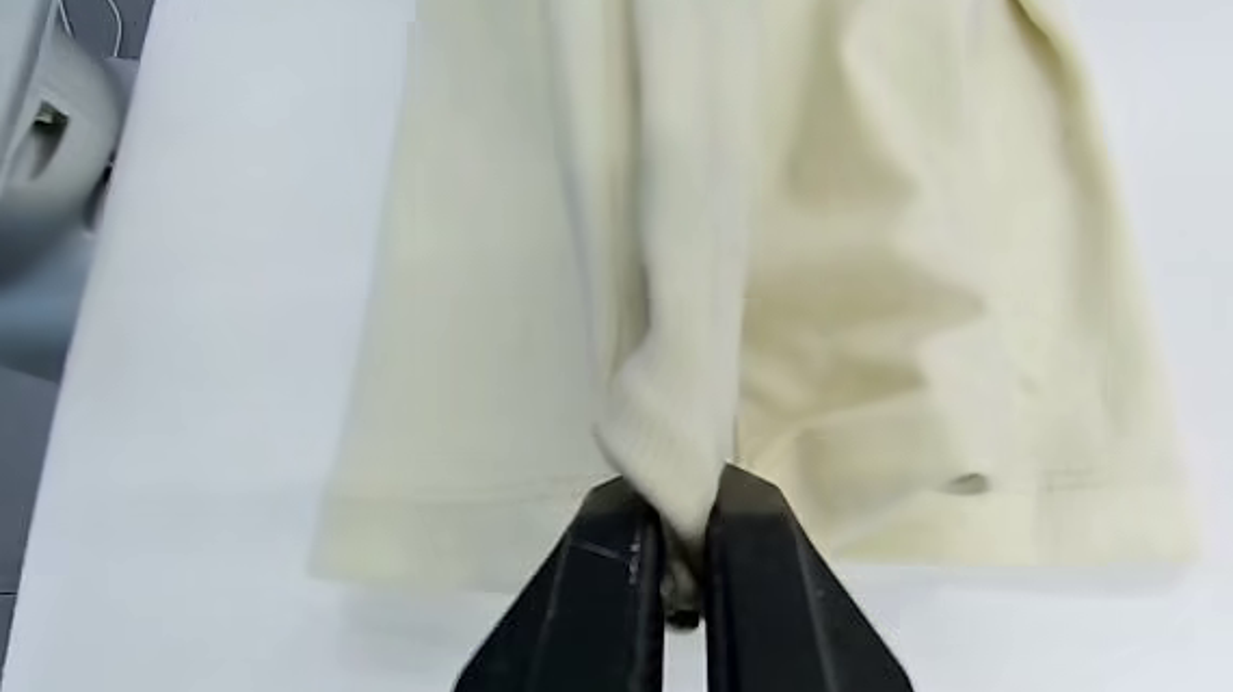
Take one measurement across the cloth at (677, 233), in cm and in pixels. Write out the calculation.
Physical span ~ 18.3 cm
Opposite edges: (383, 233), (1128, 233)
Span in the image = 1128 - 383 = 745 px
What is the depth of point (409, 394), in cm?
16.5
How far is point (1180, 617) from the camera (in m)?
0.13
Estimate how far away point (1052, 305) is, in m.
0.14
